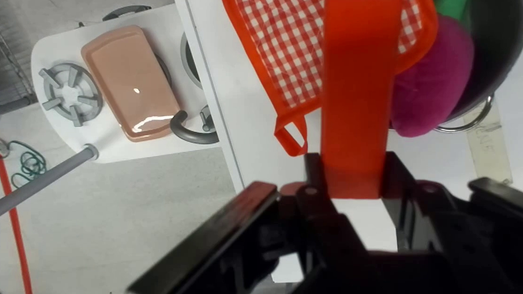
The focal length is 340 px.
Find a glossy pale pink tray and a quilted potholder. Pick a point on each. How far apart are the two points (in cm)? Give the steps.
Glossy pale pink tray: at (119, 56), depth ≈ 67.4 cm
Quilted potholder: at (273, 0), depth ≈ 19.7 cm
Offset in the image plane ≈ 33.9 cm
Depth offset = 67.4 − 19.7 = 47.7 cm
Total distance = √(offset in the image plane² + depth offset²) = √(33.9² + 47.7²) = 58.5 cm
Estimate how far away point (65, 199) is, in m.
1.476
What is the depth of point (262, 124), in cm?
29.7
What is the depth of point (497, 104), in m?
0.253
